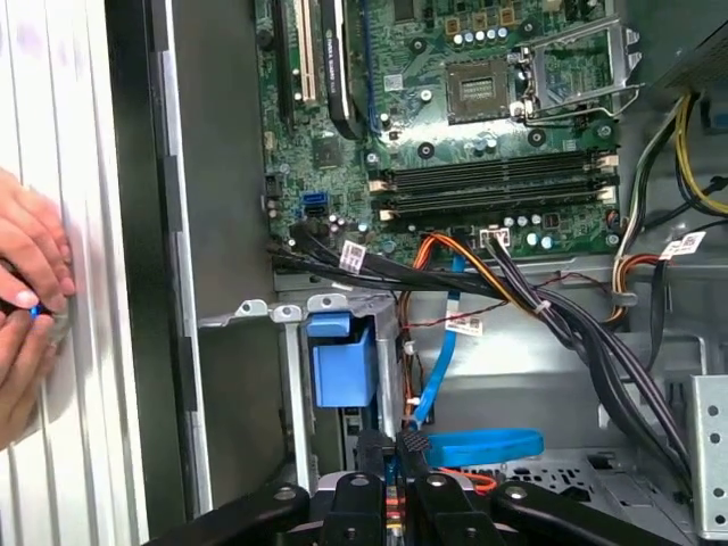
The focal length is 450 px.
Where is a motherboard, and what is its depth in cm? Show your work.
Position in the image: (421, 116)
Opposite edges: (264, 131), (618, 131)
Span in pixels = 618 − 264 = 354 px
True span ≈ 24.7 cm
Distance = focal length × true span ÷ span in pixels = 450 × 24.7 ÷ 354 = 31.4 cm
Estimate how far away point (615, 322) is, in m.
0.27
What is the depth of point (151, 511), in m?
0.19
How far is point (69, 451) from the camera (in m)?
0.40
